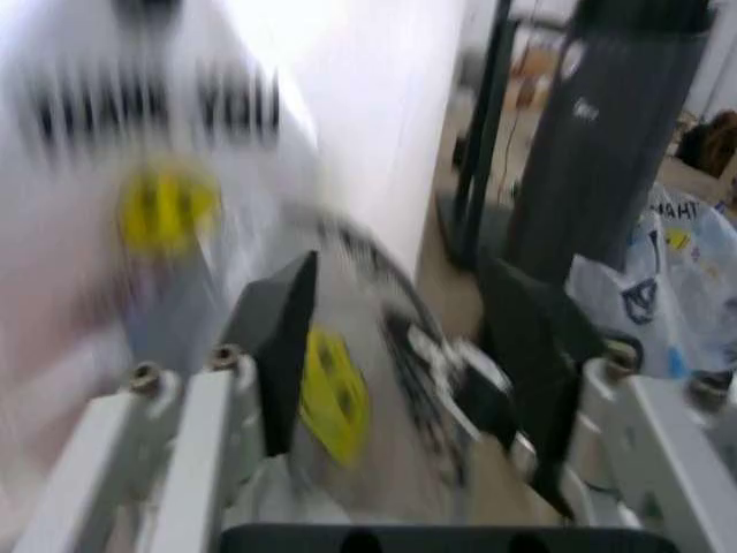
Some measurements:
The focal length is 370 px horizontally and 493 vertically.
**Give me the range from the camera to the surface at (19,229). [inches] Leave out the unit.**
11

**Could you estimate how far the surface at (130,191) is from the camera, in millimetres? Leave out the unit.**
372

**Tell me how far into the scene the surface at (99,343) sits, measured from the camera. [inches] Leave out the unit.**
15

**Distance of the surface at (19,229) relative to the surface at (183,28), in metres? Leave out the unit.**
0.18

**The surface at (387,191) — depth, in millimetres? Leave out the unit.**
671

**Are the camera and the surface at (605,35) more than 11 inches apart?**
Yes

